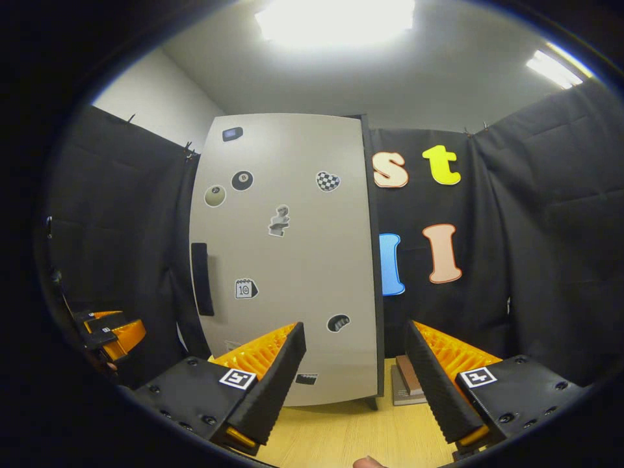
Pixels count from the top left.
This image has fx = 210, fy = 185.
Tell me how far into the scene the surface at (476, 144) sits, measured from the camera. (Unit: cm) Around 83.0 cm
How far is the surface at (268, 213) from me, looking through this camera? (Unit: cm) Around 37.8 cm
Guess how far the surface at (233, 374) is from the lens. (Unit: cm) Around 6.9 cm
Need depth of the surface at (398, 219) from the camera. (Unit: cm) Around 89.4 cm
